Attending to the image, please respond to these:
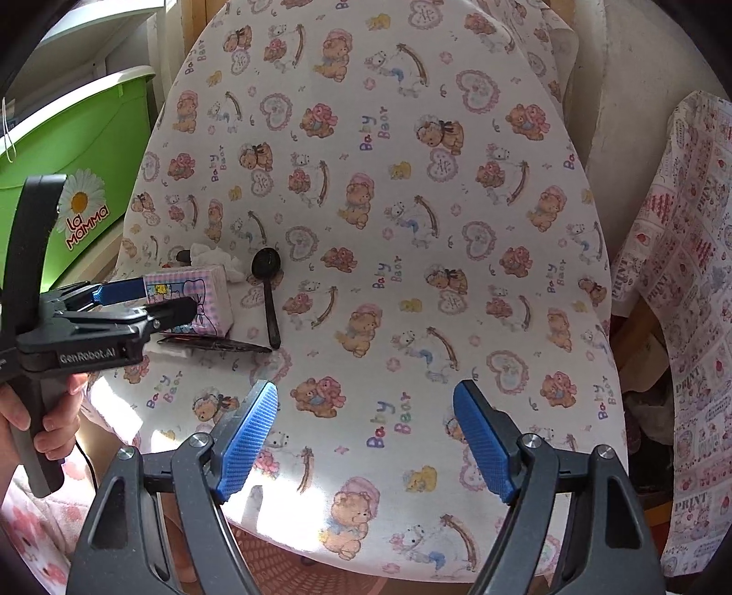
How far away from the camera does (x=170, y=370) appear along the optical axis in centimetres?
18.0

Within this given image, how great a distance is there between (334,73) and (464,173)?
135mm

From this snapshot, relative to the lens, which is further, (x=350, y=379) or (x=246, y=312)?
(x=246, y=312)

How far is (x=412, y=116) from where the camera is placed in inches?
7.08

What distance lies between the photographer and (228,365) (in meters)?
0.185

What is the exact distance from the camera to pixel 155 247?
0.287 m

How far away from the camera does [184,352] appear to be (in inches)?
7.54

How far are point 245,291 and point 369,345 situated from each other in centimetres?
12.6

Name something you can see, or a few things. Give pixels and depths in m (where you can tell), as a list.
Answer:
- patterned cloth [686, 321]
- pink basket [275, 563]
- black spoon [268, 293]: 0.226 m
- green bin [78, 160]

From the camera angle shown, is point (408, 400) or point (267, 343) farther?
point (267, 343)

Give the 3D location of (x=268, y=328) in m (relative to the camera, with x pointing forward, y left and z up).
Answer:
(0.204, 0.074, -0.015)

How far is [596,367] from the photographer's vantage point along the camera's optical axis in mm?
170

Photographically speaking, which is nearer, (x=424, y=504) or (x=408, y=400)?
(x=424, y=504)

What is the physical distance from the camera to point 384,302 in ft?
0.734

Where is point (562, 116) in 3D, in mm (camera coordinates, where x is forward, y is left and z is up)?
(228, -250, 244)

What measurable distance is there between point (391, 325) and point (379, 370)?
0.039 metres

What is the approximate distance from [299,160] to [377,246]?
0.344 feet

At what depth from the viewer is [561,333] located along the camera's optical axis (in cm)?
19.6
